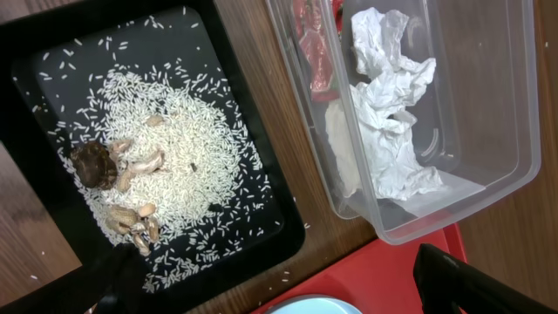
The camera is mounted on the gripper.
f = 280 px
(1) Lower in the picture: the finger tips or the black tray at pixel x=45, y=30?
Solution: the finger tips
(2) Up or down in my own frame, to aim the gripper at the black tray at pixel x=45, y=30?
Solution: up
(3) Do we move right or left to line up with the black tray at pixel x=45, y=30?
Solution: left
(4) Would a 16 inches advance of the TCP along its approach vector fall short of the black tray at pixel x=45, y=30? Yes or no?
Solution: no
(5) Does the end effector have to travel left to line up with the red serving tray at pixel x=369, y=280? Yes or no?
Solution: no
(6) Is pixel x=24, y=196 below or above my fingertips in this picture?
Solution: above
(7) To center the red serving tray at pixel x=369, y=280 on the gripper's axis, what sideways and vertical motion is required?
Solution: 0.117 metres right; 0.233 metres down
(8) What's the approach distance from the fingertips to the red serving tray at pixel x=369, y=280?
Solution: 0.189 metres
